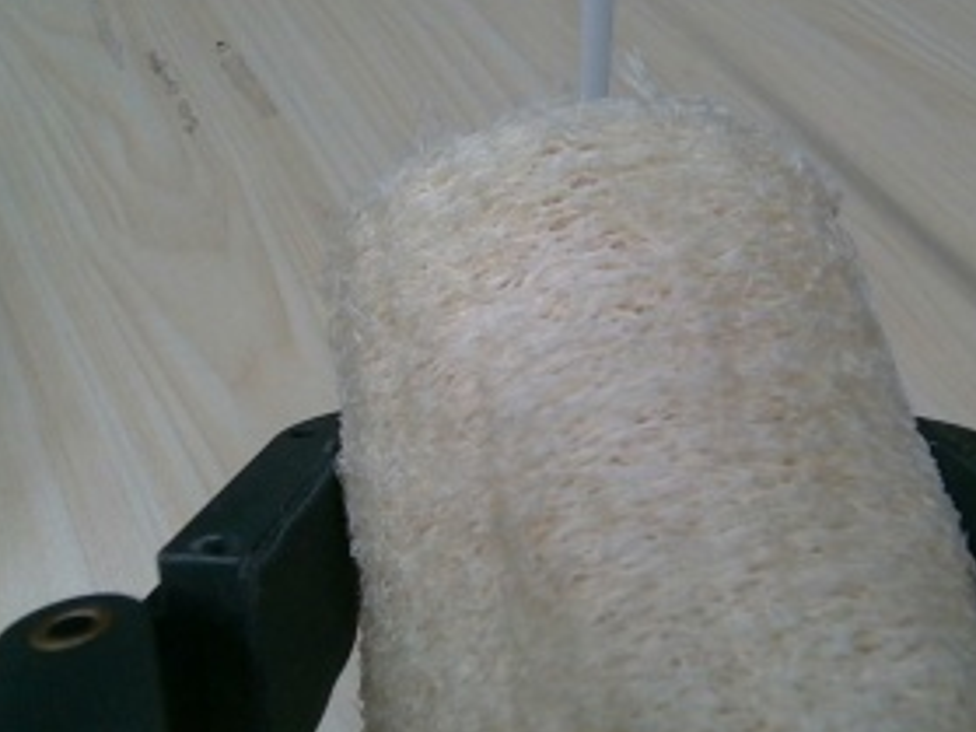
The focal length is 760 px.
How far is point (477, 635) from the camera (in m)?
0.062
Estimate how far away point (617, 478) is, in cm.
6.1
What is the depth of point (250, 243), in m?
0.236
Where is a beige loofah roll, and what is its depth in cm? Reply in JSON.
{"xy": [680, 639], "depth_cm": 5.6}
